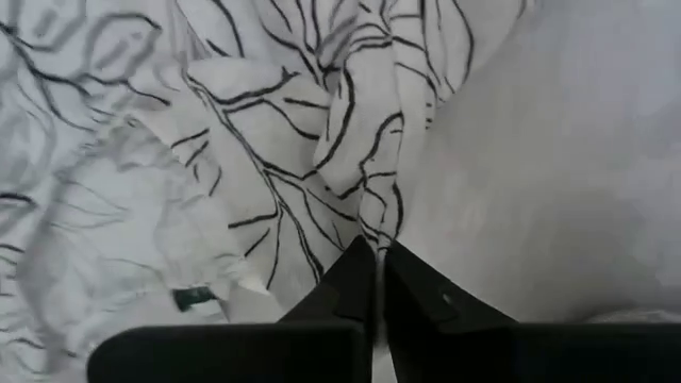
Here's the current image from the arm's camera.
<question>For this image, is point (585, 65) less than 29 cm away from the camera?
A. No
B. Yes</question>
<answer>B</answer>
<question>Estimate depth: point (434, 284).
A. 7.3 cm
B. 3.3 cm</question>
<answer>A</answer>
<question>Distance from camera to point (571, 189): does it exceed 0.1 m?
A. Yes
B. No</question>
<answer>A</answer>
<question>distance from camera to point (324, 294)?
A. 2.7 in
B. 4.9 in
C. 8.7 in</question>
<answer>A</answer>
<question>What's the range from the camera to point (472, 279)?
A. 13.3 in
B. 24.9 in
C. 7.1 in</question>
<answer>C</answer>
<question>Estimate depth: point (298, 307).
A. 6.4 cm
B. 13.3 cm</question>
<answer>A</answer>
